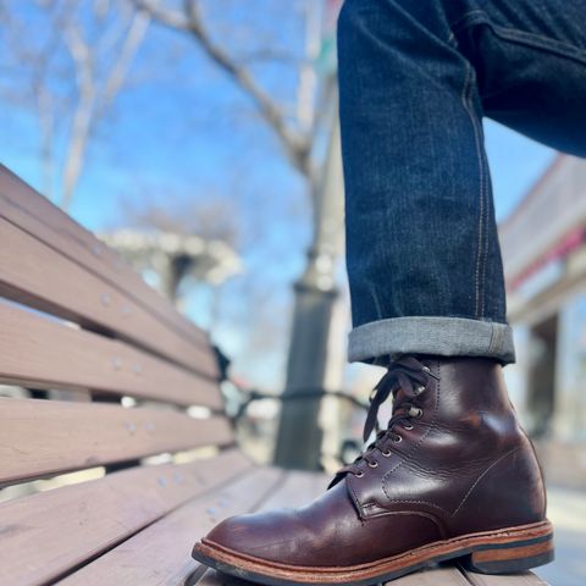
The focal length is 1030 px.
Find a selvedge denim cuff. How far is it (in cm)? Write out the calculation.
Position in the image: (431, 338)
Edges: (349, 340), (512, 338)
Size in the image = √((512 - 349)² + (340 - 338)²) = 163 px
True size ≈ 14.3 cm
Distance = focal length · true size / size in the image = 1030 · 14.3 / 163 = 90.4 cm
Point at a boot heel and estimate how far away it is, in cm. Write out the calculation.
Position in the image: (509, 557)
Edges: (463, 564), (552, 551)
Size in the image = √((552 - 463)² + (564 - 551)²) = 90 px
True size ≈ 7.9 cm
Distance = focal length · true size / size in the image = 1030 · 7.9 / 90 = 90.4 cm
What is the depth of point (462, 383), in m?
0.908
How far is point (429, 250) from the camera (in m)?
0.905
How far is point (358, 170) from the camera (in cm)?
96.3
